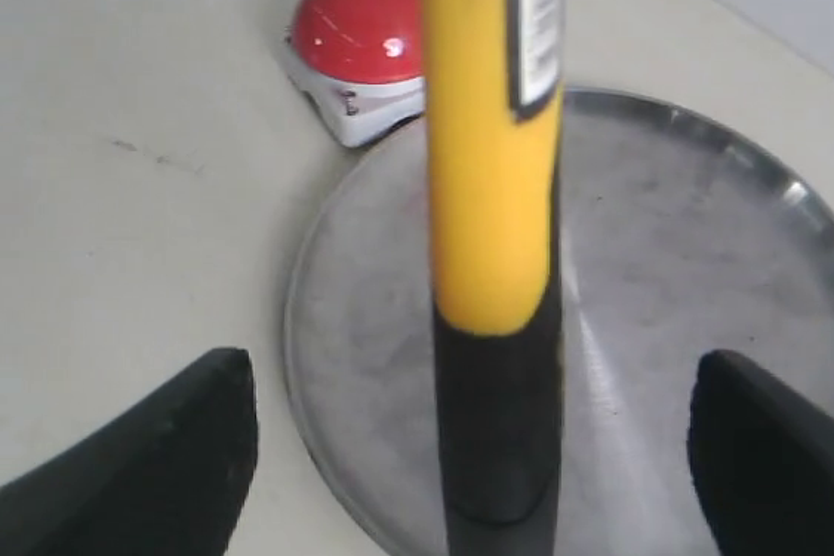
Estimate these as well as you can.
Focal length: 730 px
Determine if the end effector, advanced 0.18 m along its pointing direction, would still be short of the plate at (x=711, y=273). (Y/N) Y
aligned with the red dome within 0.03 m? (Y/N) N
How far forward must the end effector still travel before its fingertips come level with the red dome, in metres? 0.290 m
In this picture, the plate is left of the gripper or right? right
